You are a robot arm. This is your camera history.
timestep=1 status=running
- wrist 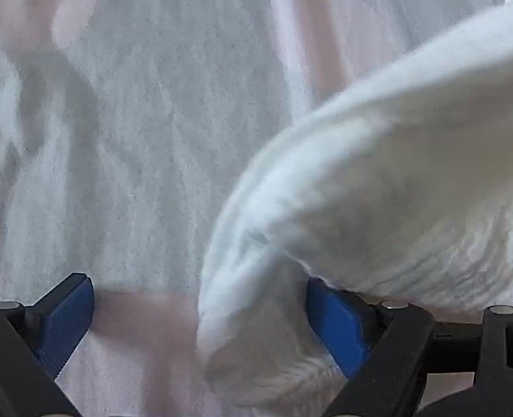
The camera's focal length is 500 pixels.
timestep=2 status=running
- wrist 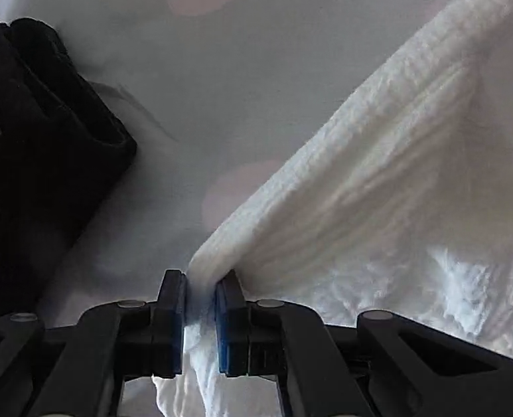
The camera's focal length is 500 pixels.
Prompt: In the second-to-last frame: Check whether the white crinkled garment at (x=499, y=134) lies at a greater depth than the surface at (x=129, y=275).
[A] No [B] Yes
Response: [A] No

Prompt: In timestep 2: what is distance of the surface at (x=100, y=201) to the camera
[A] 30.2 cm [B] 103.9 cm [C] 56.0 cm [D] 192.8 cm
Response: [A] 30.2 cm

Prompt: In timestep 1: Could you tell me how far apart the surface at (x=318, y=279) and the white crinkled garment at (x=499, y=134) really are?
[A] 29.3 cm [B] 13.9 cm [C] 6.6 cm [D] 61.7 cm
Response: [C] 6.6 cm

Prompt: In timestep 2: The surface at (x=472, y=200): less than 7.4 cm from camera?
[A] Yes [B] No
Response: [B] No

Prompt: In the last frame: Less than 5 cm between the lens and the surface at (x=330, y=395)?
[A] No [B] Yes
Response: [A] No

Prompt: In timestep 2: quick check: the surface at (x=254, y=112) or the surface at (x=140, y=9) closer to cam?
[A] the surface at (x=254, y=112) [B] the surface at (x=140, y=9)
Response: [A] the surface at (x=254, y=112)

